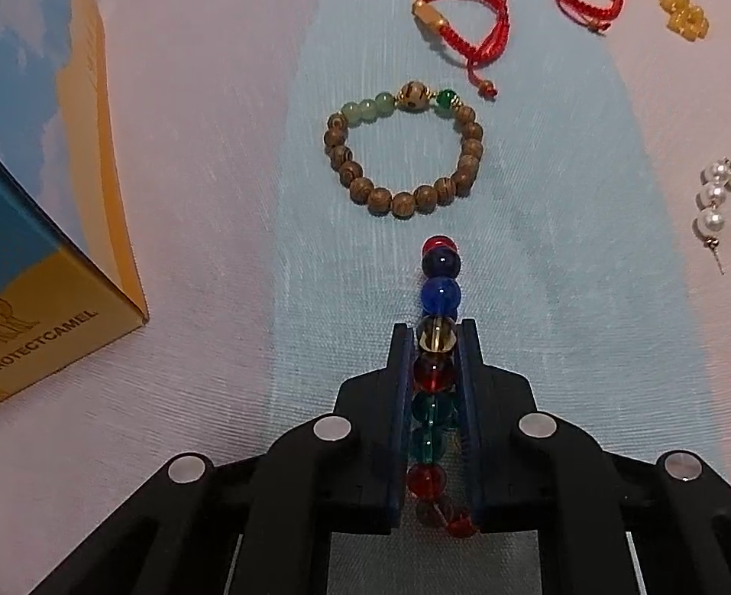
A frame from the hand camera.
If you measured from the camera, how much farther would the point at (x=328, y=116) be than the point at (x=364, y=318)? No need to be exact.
Roughly 25 millimetres.
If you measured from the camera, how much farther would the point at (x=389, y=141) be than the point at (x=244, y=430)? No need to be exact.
Roughly 34 millimetres.
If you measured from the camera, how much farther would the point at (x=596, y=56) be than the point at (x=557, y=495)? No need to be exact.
Roughly 123 millimetres.
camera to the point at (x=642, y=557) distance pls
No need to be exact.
About 58 millimetres from the camera.
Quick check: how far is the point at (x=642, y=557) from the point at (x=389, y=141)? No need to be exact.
Somewhere around 156 millimetres.
